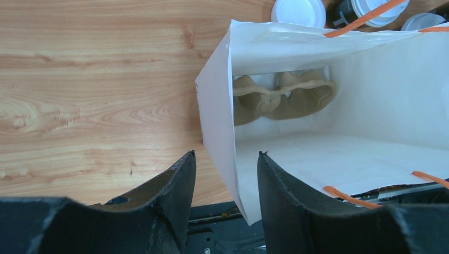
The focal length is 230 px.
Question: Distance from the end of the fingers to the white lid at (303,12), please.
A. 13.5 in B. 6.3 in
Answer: A. 13.5 in

